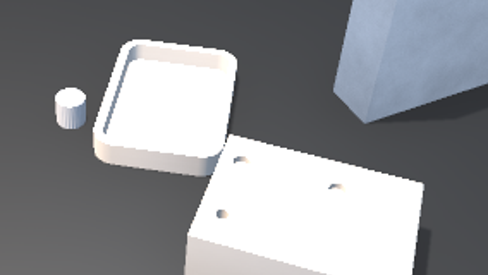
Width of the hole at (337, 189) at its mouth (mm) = 9 mm
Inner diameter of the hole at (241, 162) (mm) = 9 mm
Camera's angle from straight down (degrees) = 48 deg
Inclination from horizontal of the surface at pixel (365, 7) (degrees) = 90 deg
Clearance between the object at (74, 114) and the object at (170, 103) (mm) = 10 mm
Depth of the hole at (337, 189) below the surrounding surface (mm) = 4 mm
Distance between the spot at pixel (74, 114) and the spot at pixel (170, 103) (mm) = 62 mm
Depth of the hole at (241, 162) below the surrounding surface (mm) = 4 mm
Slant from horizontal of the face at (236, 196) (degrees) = 0 deg
